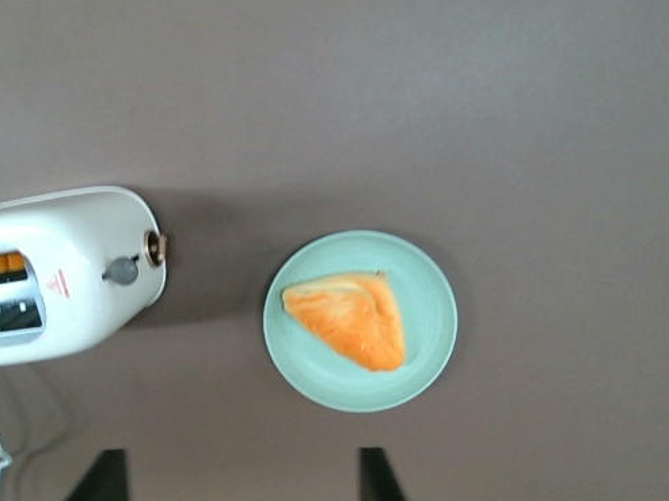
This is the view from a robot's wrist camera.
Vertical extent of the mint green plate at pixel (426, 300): 1.7 cm.
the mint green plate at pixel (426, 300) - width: 20.1 cm.
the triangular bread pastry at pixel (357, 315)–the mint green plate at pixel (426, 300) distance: 8.0 cm.
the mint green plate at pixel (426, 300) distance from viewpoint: 54.3 cm.
